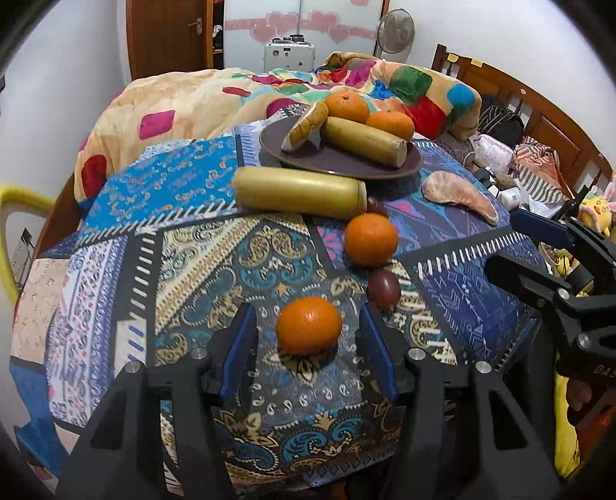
The spot at (361, 185) — depth? (Unit: centimeters)

17.5

Ranking the spot at (277, 248) and the spot at (274, 134) by distance from the camera, which comes out farther?

spot at (274, 134)

How far is the spot at (152, 336) from where the picture was taken? (Unit: centimeters)

11.5

Can you tell if the spot at (176, 324) is closer to the camera than the spot at (254, 59)?

Yes.

depth from camera for the spot at (412, 273)
(Unit: centimeters)

15.8

What's the as-the-crow-flies distance from the spot at (277, 248) to the spot at (254, 59)? (Unit: centimeters)

200.6

Can you estimate how far the spot at (274, 134) is from the spot at (361, 185)? (Unit: centimeters)

15.2

